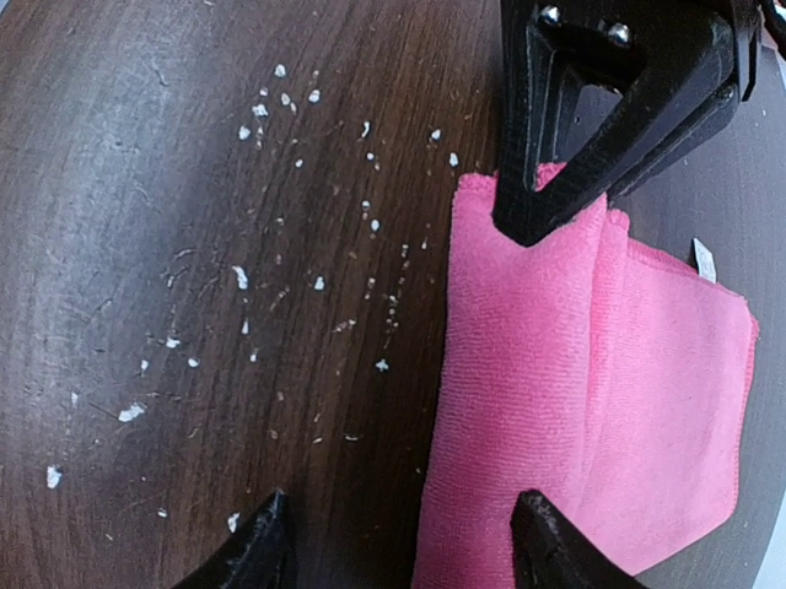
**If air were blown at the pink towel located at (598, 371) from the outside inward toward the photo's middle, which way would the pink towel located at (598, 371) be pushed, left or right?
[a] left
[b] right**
a

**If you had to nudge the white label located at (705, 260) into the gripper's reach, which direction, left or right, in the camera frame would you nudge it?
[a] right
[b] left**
b

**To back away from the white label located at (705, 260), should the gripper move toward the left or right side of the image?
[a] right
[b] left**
b

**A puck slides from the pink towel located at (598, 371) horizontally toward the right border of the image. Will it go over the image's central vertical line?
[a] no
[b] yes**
a

